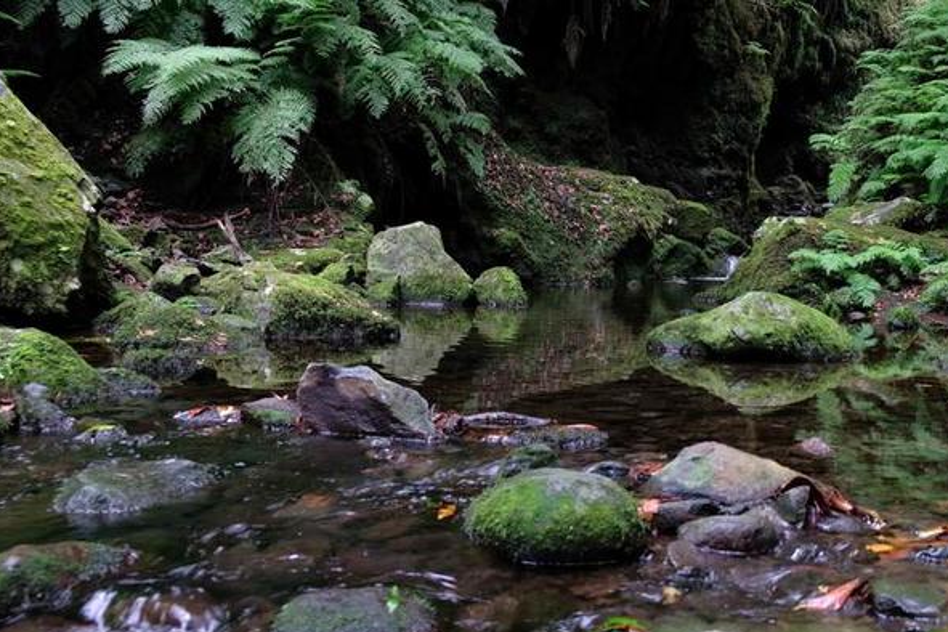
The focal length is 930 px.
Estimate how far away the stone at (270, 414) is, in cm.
496.9
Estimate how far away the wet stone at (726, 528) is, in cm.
332.4
